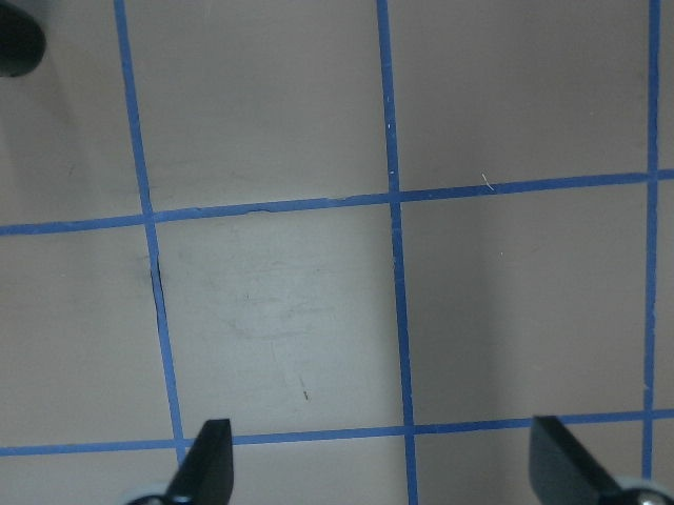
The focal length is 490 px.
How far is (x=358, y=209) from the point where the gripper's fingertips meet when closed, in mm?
323

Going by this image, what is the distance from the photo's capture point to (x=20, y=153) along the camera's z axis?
472 mm

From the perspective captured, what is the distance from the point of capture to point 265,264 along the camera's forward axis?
1.574 feet

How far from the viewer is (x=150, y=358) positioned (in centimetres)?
49.9

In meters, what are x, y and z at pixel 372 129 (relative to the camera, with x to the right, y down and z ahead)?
(0.029, -0.114, 0.457)

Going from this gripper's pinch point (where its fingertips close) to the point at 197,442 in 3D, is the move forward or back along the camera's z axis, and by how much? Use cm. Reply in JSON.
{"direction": "back", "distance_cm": 3.0}

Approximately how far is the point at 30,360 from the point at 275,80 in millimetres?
381

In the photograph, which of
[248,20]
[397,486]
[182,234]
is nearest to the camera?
[248,20]

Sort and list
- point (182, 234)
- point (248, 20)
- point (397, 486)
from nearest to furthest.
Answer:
point (248, 20) → point (182, 234) → point (397, 486)

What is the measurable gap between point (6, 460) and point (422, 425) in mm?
449

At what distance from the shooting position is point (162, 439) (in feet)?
1.680

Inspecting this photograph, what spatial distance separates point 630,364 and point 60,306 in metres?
0.575

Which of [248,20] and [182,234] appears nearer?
[248,20]

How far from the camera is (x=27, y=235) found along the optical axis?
484 millimetres

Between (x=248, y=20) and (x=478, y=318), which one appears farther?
(x=478, y=318)

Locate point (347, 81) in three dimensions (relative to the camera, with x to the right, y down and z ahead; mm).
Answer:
(5, -158, 451)

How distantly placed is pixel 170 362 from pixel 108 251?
127mm

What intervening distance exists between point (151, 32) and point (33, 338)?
0.329 metres

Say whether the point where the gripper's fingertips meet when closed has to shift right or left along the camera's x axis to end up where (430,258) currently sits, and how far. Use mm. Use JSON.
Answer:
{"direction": "right", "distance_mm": 74}

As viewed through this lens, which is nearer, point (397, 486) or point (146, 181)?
point (146, 181)

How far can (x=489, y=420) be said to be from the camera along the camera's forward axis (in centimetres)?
49.6

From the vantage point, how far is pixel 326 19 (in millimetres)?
443

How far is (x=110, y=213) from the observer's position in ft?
1.566

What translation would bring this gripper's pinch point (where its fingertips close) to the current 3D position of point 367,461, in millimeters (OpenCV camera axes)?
(15, 161, 347)

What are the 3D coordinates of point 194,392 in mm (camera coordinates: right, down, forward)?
(-152, 146, 503)

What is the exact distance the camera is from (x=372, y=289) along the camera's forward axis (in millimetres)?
480

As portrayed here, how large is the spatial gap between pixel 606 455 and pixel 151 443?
0.472 metres
